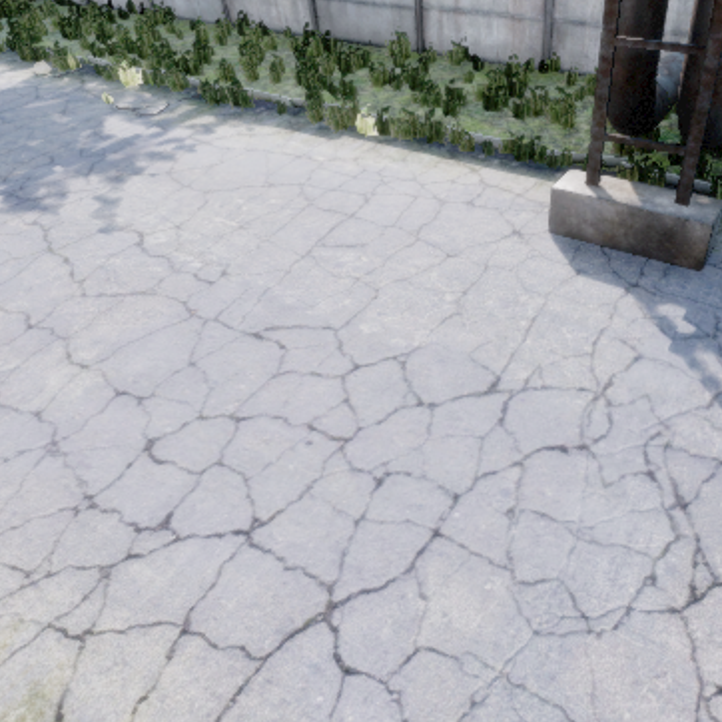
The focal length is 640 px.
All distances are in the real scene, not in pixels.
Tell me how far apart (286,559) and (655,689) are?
7.79ft

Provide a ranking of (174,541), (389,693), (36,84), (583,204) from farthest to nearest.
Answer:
(36,84)
(583,204)
(174,541)
(389,693)

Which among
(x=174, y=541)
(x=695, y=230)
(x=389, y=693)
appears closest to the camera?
(x=389, y=693)

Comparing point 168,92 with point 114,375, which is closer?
point 114,375

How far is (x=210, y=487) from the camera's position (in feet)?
16.7

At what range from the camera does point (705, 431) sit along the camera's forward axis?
4.82 meters

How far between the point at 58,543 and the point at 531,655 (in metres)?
3.26

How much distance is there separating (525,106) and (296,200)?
4.22 metres

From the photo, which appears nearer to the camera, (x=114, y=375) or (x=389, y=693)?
(x=389, y=693)

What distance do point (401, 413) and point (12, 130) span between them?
964 centimetres

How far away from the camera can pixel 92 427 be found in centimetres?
572

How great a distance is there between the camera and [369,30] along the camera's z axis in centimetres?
1350

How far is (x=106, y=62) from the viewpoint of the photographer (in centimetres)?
1370

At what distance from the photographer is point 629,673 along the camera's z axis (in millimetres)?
3697

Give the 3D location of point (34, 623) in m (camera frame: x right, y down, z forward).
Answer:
(-1.97, 1.58, 4.50)

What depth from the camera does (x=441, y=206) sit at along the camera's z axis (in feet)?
26.0

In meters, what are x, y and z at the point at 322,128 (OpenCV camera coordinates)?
(-0.61, -3.84, 10.25)

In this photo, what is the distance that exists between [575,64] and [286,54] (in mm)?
6331

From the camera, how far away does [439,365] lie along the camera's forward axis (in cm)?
575

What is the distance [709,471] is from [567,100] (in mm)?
7087

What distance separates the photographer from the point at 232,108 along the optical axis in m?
11.3

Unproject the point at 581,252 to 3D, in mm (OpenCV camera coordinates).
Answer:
(2489, -1230, 6832)
